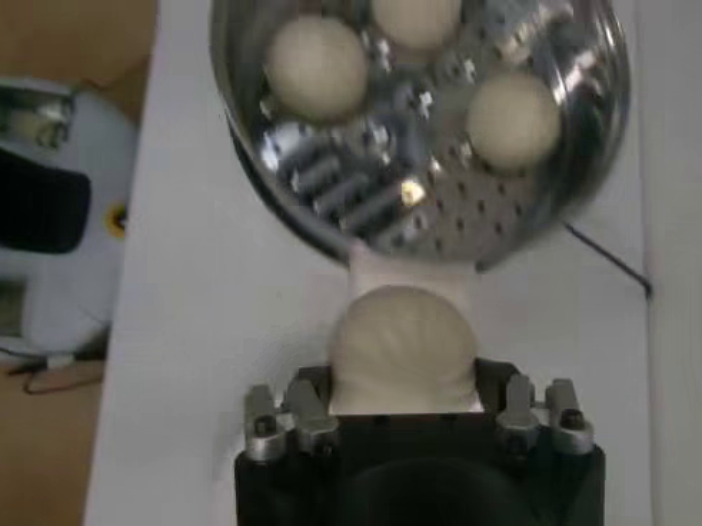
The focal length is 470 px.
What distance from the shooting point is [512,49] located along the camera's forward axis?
1.337 ft

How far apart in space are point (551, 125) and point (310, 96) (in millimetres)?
181

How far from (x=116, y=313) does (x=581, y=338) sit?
0.501 meters

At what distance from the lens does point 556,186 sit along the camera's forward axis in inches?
14.50

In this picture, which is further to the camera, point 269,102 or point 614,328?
point 614,328

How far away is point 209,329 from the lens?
49.2 cm

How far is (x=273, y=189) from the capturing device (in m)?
0.296

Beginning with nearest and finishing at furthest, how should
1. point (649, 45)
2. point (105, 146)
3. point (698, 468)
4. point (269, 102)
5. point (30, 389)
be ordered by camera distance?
point (269, 102) → point (698, 468) → point (649, 45) → point (105, 146) → point (30, 389)

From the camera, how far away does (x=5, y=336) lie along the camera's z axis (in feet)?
3.169

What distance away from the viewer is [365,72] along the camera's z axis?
36.4cm

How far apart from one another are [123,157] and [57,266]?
0.254 m

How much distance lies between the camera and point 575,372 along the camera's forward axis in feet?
1.689

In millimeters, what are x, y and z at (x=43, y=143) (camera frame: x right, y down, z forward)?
(-676, -263, 1100)

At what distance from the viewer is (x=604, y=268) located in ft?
1.767

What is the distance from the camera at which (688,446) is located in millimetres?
504

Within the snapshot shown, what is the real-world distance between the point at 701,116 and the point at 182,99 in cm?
61.7

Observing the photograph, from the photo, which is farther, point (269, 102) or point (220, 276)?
point (220, 276)

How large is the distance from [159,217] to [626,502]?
0.597 meters

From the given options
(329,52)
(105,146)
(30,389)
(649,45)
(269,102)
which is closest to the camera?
(329,52)

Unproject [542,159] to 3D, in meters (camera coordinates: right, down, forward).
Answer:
(0.159, -0.086, 0.378)

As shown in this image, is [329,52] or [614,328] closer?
[329,52]

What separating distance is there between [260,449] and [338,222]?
243mm

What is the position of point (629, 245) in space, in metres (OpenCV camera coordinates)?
(0.339, -0.022, 0.543)
